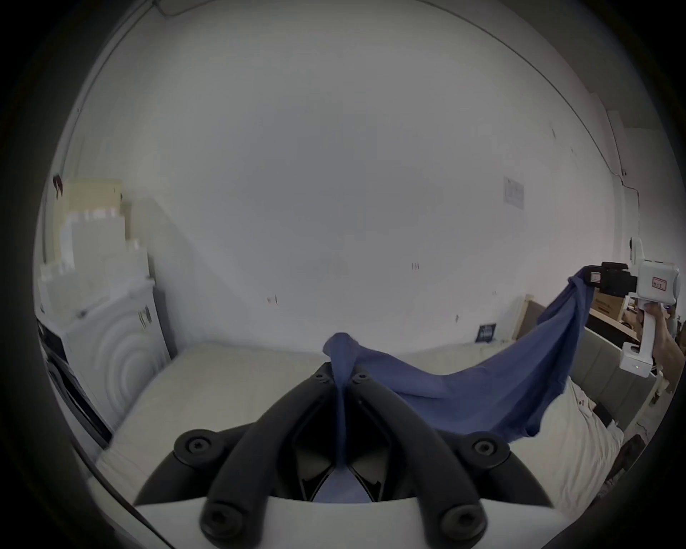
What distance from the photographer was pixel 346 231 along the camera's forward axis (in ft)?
2.786

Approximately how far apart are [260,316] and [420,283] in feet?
2.583

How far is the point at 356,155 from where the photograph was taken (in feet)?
2.532

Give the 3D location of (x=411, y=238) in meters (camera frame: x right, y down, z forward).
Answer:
(0.310, -0.168, 0.889)

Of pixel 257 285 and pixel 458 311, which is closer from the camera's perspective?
pixel 257 285

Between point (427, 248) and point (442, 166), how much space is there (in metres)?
0.421

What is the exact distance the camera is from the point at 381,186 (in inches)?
32.19

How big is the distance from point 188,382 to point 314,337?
612mm

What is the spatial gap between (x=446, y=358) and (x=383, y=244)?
0.688 m

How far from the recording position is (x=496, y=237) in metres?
0.946

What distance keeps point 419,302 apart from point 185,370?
114.0 centimetres

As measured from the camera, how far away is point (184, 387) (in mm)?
533

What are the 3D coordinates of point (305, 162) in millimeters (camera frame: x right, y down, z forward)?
(-160, -471, 759)

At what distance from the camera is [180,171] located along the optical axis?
2.231 ft

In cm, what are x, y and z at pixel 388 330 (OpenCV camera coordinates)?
(22.9, 28.3, 98.9)

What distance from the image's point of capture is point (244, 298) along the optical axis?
0.865 m

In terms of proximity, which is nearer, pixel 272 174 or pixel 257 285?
pixel 272 174

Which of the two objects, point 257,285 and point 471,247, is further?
point 471,247

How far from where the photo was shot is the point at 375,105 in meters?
0.714

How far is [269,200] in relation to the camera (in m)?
0.780

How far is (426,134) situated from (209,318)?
1.396 meters
